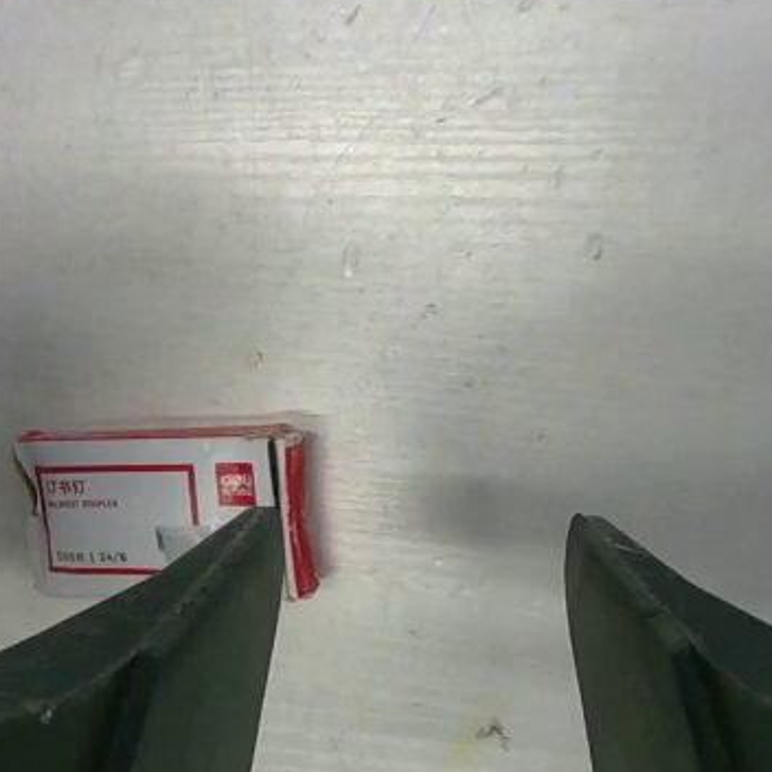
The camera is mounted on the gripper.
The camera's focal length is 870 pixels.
If the jaws kept going straight ahead, would they pass within 40mm of the small red-and-white cardboard box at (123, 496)? (yes/no)

no

What is the forward (approach-axis) distance from the jaw tips to the small red-and-white cardboard box?

Roughly 32mm ahead of the tips.

